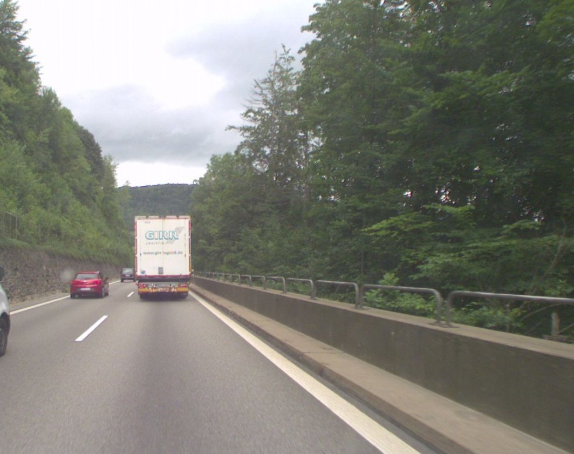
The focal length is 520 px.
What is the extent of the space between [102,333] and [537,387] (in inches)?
356

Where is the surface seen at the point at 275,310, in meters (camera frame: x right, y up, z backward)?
(-0.34, -2.12, -13.77)

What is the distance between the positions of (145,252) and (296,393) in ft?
56.7

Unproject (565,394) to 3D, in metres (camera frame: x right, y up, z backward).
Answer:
(1.97, -1.23, -4.40)

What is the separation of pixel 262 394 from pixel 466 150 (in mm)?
14069

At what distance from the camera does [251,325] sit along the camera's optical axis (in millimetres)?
13135

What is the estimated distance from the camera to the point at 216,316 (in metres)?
15.9

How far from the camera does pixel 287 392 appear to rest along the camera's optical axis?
21.1 feet

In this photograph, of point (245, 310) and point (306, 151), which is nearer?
point (245, 310)

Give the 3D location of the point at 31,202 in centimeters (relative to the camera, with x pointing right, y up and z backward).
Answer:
(-1621, 170, -3085)

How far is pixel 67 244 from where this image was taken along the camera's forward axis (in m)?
37.7

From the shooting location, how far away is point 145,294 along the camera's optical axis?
81.4 feet

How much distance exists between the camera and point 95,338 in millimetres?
10472

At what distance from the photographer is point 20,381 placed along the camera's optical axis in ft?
20.6

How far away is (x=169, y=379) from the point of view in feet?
22.2

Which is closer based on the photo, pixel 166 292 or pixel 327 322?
pixel 327 322

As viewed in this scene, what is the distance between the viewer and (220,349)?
31.6 ft

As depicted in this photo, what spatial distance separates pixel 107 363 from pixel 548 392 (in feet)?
18.9

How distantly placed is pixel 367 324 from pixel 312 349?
1.21m

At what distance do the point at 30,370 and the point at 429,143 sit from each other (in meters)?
17.7

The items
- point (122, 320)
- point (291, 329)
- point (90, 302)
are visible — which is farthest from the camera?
point (90, 302)

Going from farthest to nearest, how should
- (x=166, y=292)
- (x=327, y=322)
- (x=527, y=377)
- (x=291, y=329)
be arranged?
(x=166, y=292)
(x=291, y=329)
(x=327, y=322)
(x=527, y=377)

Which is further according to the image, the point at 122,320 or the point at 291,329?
the point at 122,320
